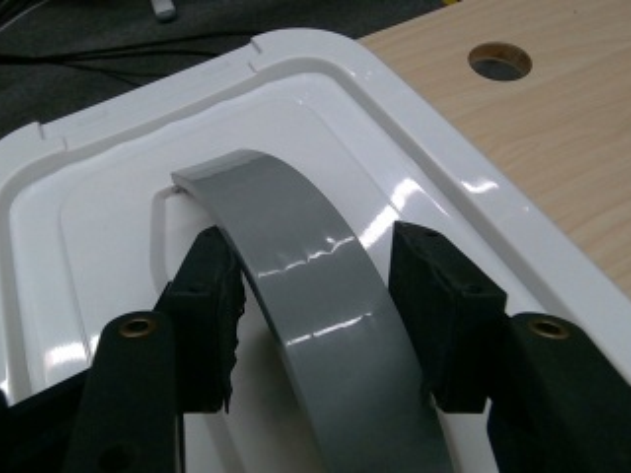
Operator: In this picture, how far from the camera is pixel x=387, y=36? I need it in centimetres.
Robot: about 39.1 cm
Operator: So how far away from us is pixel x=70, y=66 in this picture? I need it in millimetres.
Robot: about 1356 mm
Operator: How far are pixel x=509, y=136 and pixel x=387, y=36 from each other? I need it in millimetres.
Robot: about 147 mm
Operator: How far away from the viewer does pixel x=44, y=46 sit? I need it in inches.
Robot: about 55.9 in
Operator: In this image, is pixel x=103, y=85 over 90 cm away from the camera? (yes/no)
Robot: yes
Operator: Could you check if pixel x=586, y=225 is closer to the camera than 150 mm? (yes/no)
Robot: no
